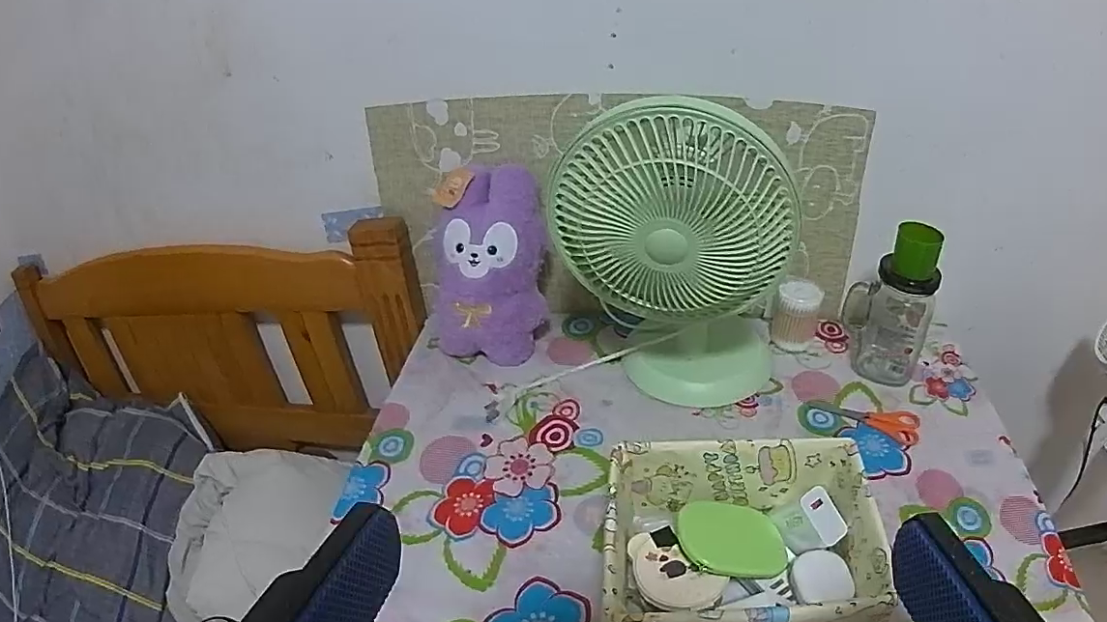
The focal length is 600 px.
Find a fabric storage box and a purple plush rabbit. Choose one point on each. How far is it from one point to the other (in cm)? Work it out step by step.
Fabric storage box: pixel (734, 471), depth ≈ 46.7 cm
Purple plush rabbit: pixel (492, 240), depth ≈ 63.5 cm
Offset across the image ≈ 32.2 cm
Depth offset = 63.5 - 46.7 = 16.8 cm
Straight-line distance = √(offset across the image² + depth offset²) = √(32.2² + 16.8²) = 36.3 cm
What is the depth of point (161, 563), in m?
0.615
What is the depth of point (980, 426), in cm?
59.7
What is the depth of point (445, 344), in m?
0.689
